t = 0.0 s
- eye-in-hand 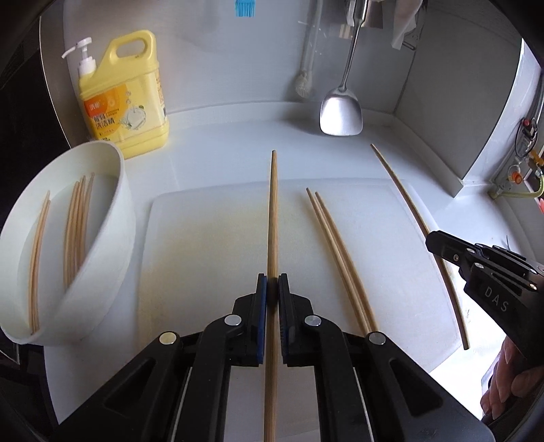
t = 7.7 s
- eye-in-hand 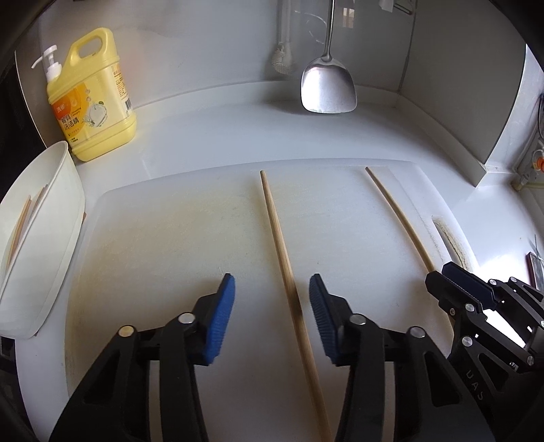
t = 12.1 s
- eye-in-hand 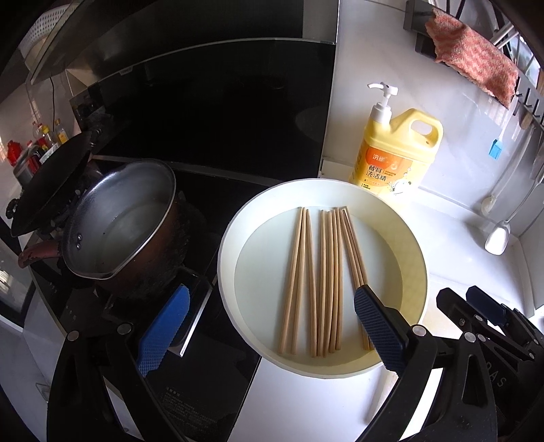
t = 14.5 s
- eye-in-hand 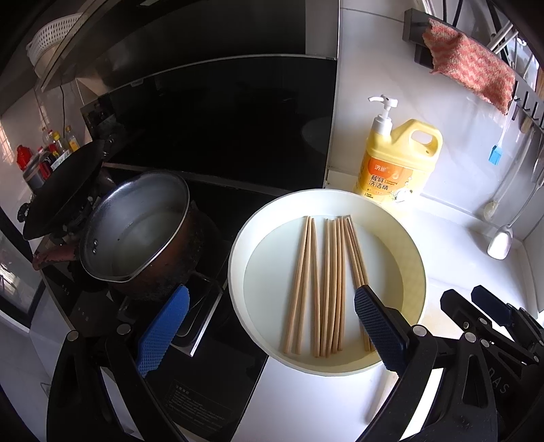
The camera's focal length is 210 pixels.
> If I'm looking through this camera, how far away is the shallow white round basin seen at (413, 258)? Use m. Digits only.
0.275
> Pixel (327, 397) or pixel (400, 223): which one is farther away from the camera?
pixel (400, 223)
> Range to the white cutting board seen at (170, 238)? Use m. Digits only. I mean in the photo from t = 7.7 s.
0.149
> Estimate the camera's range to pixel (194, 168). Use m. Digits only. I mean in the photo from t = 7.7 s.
0.213
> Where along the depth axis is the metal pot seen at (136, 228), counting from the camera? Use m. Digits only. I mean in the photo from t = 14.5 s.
0.331
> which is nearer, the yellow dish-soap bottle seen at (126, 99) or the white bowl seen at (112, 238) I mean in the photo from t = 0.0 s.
white bowl
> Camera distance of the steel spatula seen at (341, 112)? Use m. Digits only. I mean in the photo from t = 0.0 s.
0.335
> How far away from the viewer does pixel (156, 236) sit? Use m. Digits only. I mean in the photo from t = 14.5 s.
0.333
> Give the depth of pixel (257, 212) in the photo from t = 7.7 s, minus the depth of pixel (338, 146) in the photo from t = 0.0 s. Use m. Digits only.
-0.190
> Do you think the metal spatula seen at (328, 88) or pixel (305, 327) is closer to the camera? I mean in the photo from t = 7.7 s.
pixel (305, 327)
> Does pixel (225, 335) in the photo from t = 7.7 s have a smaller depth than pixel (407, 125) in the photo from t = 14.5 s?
Yes
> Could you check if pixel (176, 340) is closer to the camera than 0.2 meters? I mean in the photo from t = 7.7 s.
Yes
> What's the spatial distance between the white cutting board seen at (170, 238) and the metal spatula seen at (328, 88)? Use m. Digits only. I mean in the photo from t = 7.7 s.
0.300
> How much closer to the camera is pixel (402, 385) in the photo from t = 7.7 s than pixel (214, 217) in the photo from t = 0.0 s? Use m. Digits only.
0.178
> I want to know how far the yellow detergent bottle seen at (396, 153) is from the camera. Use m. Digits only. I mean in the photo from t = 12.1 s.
0.282
